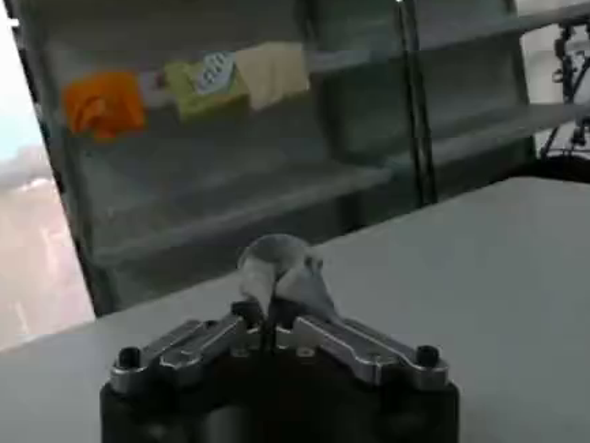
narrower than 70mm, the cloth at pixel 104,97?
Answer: No.
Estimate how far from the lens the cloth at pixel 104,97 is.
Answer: 1.078m.
